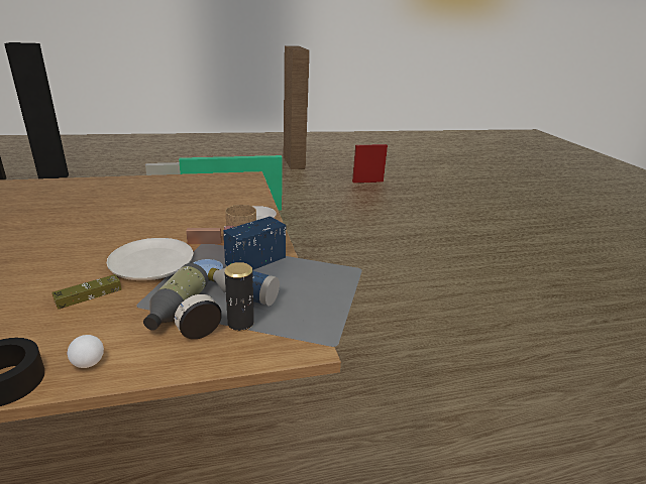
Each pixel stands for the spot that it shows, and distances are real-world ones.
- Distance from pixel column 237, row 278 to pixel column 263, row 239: 26.9 cm
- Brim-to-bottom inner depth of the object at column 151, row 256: 1.9 cm
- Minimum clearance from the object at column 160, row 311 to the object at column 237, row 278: 8.6 cm
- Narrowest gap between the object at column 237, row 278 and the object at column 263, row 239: 16.4 cm
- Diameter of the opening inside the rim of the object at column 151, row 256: 19.7 cm
